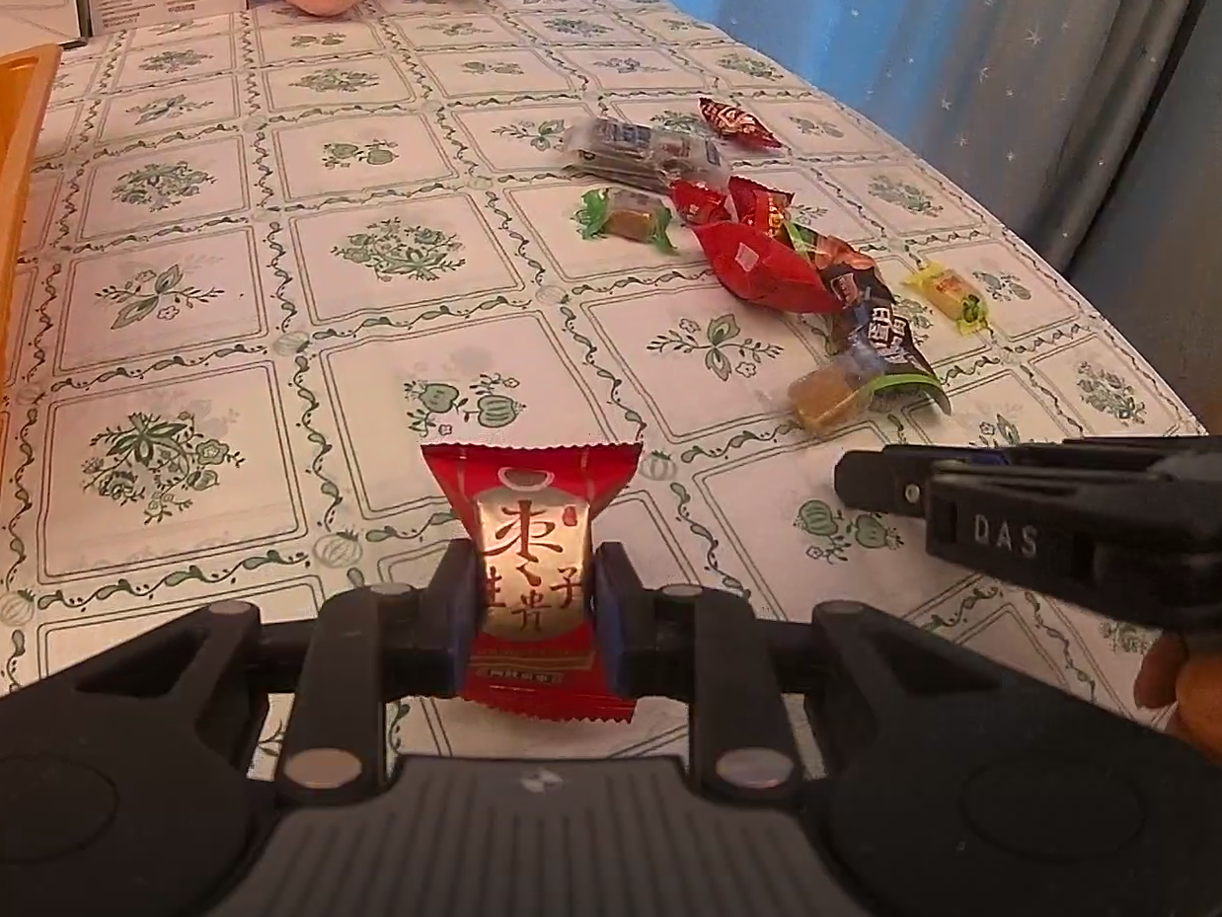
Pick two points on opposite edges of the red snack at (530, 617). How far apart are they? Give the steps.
Real size ≈ 5.9 cm
Edge pixels: (530, 716), (531, 448)
Size in pixels = sqrt((531 - 530)^2 + (716 - 448)^2) = 268 px
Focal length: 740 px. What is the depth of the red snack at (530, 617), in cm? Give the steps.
Distance from the camera = focal length * real size / size in pixels = 740 * 5.9 / 268 = 16.3 cm
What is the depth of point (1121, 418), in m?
0.280
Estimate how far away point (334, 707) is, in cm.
7.0
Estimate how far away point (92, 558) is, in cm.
18.1
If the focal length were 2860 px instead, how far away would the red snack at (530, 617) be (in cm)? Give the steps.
Distance from the camera = focal length * real size / size in pixels = 2860 * 5.9 / 268 = 63.0 cm
